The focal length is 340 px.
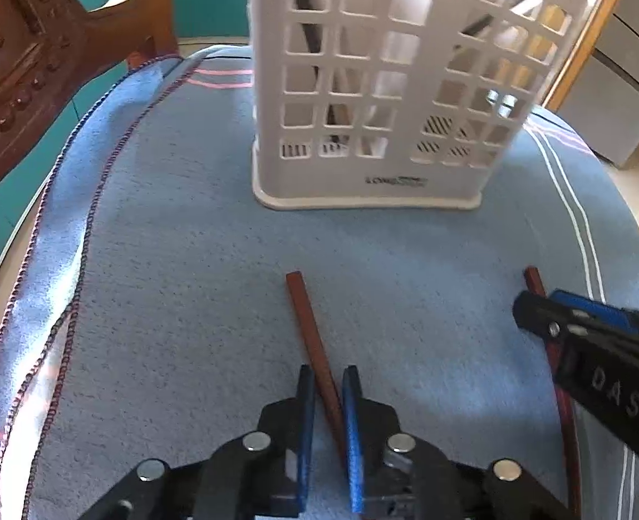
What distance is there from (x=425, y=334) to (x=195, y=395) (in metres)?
0.10

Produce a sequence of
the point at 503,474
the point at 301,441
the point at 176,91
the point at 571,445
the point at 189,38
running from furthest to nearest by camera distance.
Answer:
the point at 189,38
the point at 176,91
the point at 571,445
the point at 301,441
the point at 503,474

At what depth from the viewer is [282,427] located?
0.09 metres

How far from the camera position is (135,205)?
15.0 centimetres

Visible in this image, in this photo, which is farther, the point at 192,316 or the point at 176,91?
the point at 176,91

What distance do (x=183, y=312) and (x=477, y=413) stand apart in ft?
0.43

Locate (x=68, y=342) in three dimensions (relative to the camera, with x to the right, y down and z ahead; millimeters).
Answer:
(-102, 30, 109)

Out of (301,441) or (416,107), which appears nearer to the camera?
(301,441)

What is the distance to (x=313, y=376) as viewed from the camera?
0.12m

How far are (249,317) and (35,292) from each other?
11.1 centimetres

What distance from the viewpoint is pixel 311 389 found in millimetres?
106

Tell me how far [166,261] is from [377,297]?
0.10 meters

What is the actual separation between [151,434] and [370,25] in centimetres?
16.6

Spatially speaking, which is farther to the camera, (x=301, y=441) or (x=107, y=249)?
(x=107, y=249)

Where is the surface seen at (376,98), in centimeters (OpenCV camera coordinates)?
(2.3, -6.7, 12.9)

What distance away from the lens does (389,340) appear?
139 millimetres

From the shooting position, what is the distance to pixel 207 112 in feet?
0.65

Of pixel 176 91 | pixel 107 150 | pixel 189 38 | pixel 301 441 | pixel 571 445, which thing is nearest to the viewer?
pixel 301 441

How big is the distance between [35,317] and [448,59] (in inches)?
8.27

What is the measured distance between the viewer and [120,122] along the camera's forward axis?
180mm

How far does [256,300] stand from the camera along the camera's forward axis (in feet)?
0.46

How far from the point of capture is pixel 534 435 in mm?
117

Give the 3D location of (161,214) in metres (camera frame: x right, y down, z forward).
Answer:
(-0.076, -0.023, 0.152)
